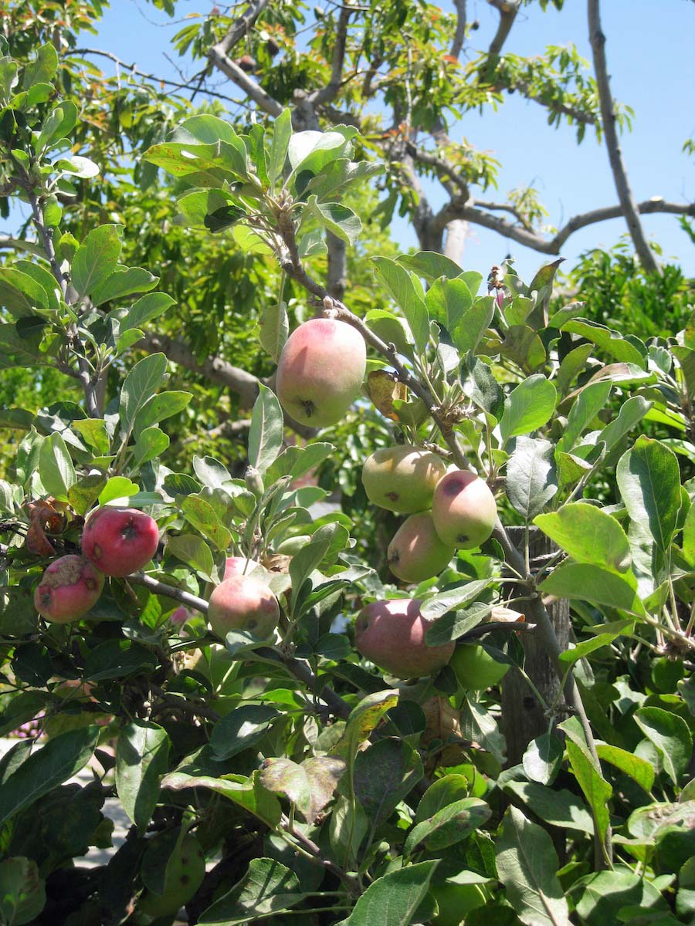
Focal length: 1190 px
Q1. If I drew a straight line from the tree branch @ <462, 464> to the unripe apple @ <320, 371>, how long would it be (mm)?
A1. Somewhere around 114 mm.

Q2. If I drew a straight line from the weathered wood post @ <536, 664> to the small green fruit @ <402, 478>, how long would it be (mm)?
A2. Somewhere around 180 mm.

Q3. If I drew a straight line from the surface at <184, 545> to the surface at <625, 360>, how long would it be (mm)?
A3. Somewhere around 357 mm.

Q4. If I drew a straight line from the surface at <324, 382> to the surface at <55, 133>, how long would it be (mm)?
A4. Somewhere around 423 mm.

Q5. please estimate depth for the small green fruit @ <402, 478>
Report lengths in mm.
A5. It's roughly 820 mm from the lens.

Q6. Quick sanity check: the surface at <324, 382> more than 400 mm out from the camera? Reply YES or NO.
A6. YES

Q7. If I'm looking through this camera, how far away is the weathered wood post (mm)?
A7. The camera is 876 mm from the weathered wood post.

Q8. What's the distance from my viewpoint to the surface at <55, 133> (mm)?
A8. Somewhere near 1037 mm.

